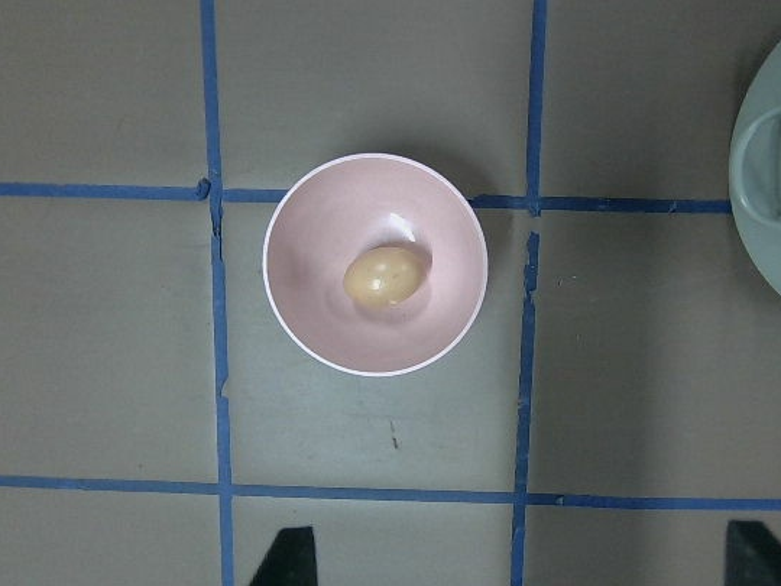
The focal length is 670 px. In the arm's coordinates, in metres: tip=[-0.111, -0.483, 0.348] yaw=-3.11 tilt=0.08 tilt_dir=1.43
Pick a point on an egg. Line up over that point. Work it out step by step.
Egg: at (386, 277)
Spot straight below the gripper: (486, 291)
Offset right in the picture ≈ -0.070 m
Offset up in the picture ≈ 0.017 m
Picture right, in the arm's axes = (cos(yaw), sin(yaw)) = (cos(-3.11), sin(-3.11)) = (-1.000, -0.032)
Picture up, in the arm's axes = (-sin(yaw), cos(yaw)) = (0.032, -1.000)
Move = offset right * picture right + offset up * picture up = -0.070 * (-1.000, -0.032) + 0.017 * (0.032, -1.000) = (0.071, -0.015) m
Target = tip + move = (-0.111, -0.483) + (0.071, -0.015) = (-0.040, -0.498) m
Distance to move = sqrt(0.071^2 + (-0.015)^2) = 0.073 m
Lined up to begin with (within 0.02 m)? 0.073 >= 0.02, so no
